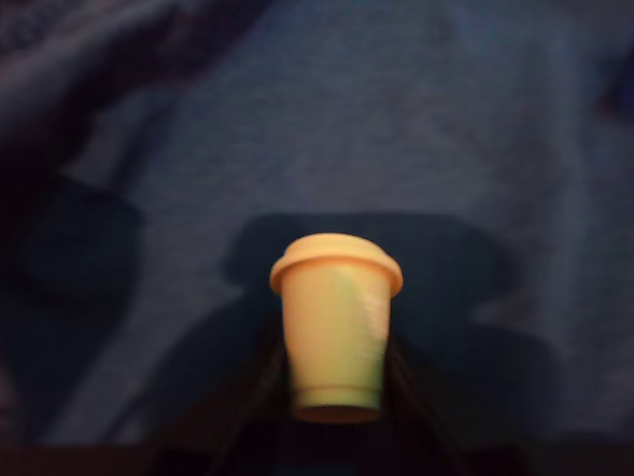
Could you estimate how far pixel [631, 133] is from the camera (mm)?
Answer: Close to 221 mm.
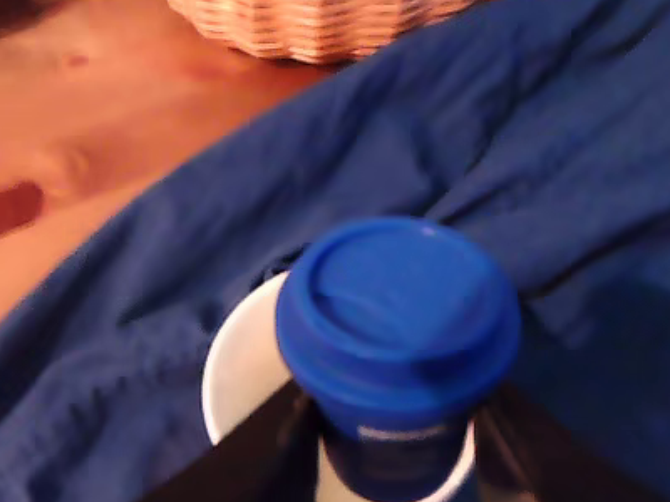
Could you estimate how far pixel [479, 174] is from the camera (mm)?
Answer: Close to 316 mm.
